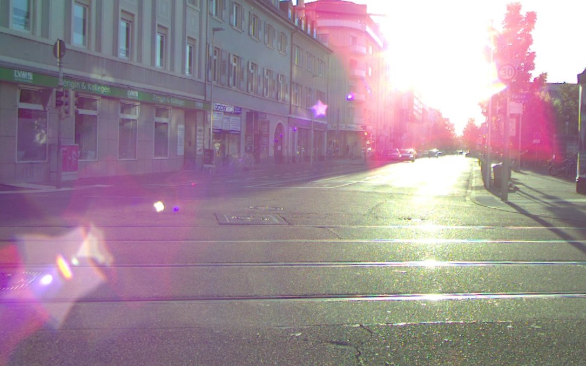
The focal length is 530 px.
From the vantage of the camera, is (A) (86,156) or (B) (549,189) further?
(A) (86,156)

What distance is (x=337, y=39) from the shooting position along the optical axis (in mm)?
70858

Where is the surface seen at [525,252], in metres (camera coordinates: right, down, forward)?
(3.01, 0.85, 7.24)

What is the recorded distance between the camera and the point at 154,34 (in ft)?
82.7

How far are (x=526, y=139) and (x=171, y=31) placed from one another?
133 feet

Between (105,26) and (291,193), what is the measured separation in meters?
12.3

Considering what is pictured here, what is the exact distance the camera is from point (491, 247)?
7.61 meters

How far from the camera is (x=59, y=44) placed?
1642 centimetres

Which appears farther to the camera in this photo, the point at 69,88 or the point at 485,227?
the point at 69,88

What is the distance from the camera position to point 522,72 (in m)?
25.1

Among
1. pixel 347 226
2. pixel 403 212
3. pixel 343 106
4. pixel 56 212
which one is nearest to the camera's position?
pixel 347 226

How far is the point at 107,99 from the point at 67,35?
317 cm

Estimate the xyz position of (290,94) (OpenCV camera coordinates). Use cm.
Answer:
(-30, -732, 4555)

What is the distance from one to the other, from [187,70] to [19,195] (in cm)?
1774

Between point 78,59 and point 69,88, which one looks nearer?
point 69,88

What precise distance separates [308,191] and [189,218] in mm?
6690

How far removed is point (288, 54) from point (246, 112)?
47.0 feet

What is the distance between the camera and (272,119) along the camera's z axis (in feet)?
136

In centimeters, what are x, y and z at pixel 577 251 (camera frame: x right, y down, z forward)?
(381, 88, 753)

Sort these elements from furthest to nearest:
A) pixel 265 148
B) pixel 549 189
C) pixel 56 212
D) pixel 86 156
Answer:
pixel 265 148, pixel 86 156, pixel 549 189, pixel 56 212

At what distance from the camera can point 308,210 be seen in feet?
36.0

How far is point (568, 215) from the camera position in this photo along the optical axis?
1149 centimetres

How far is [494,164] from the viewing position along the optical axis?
29.8 meters
